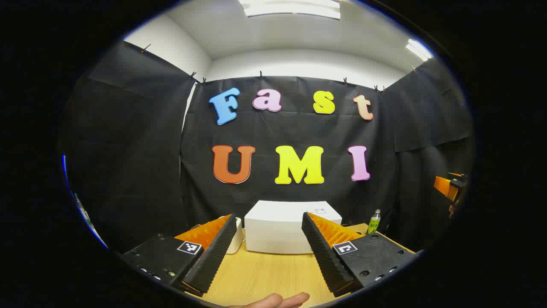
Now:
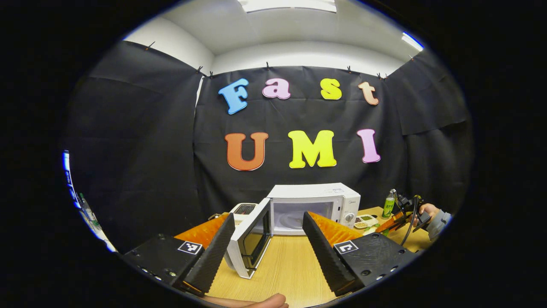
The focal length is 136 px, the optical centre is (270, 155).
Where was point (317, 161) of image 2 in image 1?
[304, 178]
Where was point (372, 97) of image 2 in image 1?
[367, 112]
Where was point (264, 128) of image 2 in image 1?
[251, 141]
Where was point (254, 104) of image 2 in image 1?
[243, 115]
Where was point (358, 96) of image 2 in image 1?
[352, 110]
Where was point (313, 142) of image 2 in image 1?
[300, 158]
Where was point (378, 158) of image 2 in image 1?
[367, 177]
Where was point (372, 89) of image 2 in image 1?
[368, 102]
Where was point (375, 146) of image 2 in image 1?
[366, 164]
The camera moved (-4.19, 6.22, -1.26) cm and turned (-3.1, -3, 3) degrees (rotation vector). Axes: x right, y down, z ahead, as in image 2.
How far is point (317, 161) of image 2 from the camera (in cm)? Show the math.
Same point in image 1: (304, 178)
Lens distortion: small
With the camera's turn undone = (304, 178) rotated by (3.1, 3, -3) degrees = (312, 169)
Disparity in y = 169 - 161 = 8 px, too small to triangulate
Depth by eye ≈ 87.2 cm
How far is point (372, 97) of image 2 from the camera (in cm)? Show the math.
Same point in image 1: (367, 112)
Lens distortion: too large to triangulate
Depth by eye ≈ 82.4 cm
